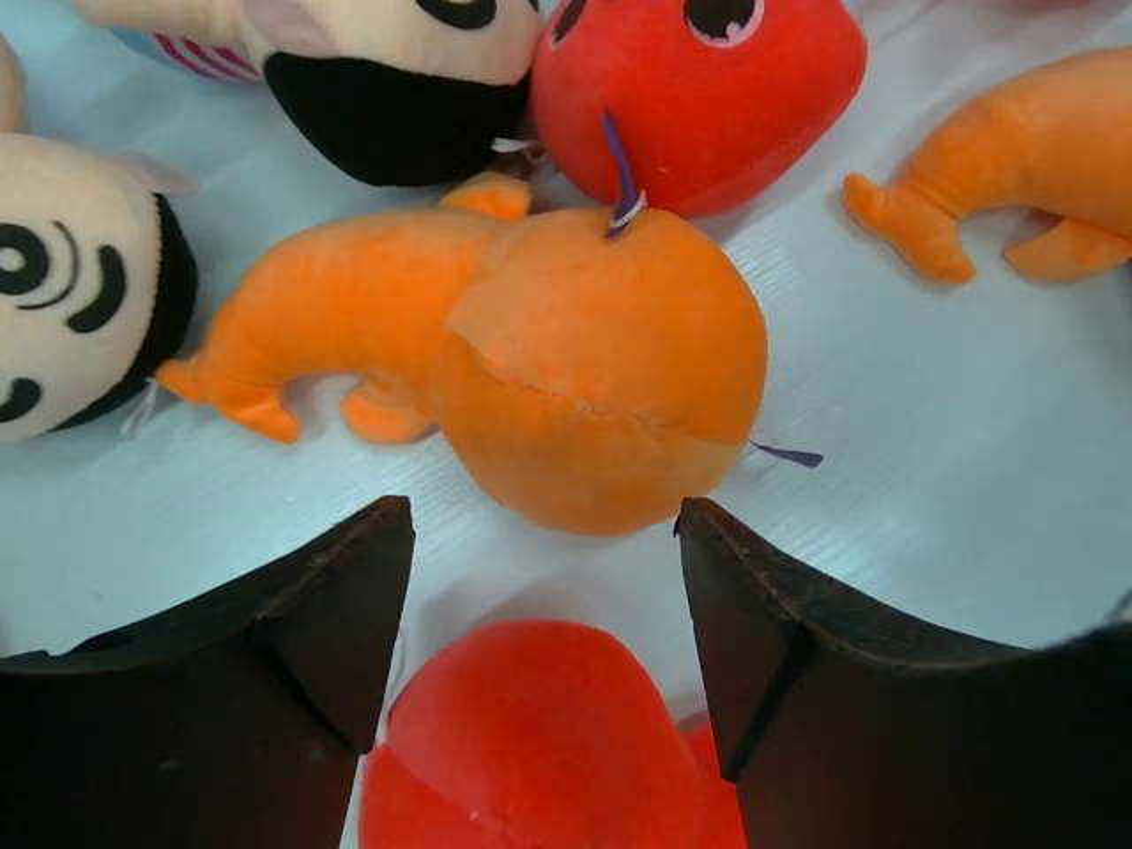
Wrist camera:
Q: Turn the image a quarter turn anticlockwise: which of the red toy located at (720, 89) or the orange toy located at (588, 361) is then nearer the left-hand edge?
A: the red toy
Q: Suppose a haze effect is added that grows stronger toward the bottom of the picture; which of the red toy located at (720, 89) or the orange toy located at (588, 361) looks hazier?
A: the orange toy
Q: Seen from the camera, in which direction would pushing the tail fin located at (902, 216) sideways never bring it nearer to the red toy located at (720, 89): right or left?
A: right
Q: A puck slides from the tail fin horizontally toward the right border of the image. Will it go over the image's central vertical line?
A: no
